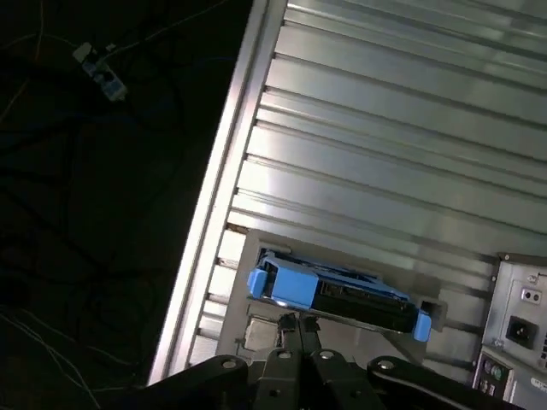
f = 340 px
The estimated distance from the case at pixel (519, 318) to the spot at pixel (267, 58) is 37.6 cm.
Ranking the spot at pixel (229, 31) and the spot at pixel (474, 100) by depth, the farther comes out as the spot at pixel (229, 31).
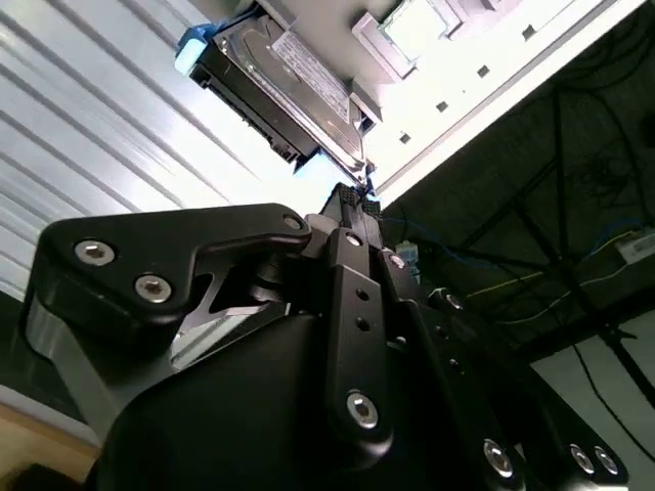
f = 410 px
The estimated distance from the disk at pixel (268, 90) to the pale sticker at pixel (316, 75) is 8.4 cm.
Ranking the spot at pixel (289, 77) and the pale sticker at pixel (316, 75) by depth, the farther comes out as the pale sticker at pixel (316, 75).
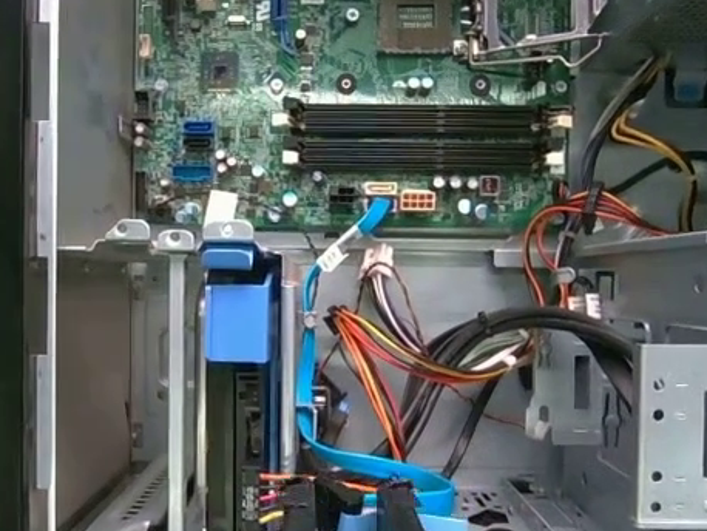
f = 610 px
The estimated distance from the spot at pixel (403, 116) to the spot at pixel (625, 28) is 11.4 cm.
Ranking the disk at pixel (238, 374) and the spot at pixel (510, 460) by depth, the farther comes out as the spot at pixel (510, 460).
